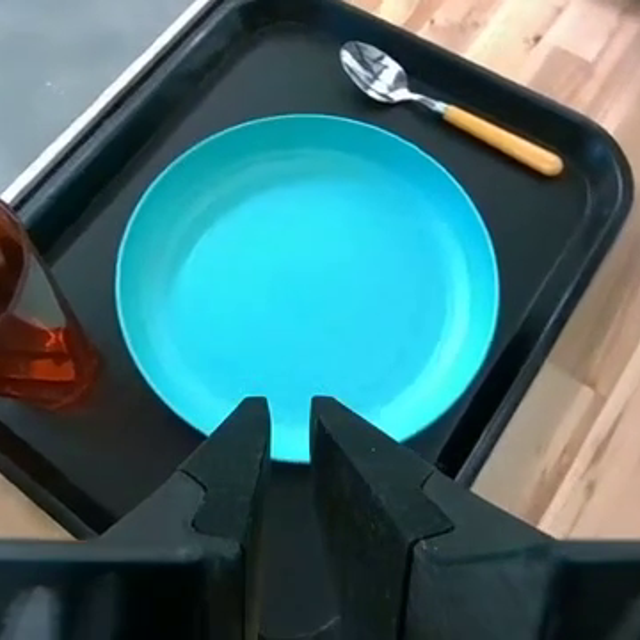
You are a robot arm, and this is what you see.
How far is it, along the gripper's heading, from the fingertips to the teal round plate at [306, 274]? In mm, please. 307 mm.
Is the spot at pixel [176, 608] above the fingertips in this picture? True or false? False.
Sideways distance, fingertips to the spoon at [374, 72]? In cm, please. 9.5 cm to the right.
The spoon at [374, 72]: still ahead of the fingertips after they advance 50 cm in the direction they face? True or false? False.
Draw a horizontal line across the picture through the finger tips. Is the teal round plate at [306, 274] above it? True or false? True.
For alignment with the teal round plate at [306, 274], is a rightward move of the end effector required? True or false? True.
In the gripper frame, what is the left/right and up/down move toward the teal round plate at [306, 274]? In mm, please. 35 mm to the right and 52 mm down.
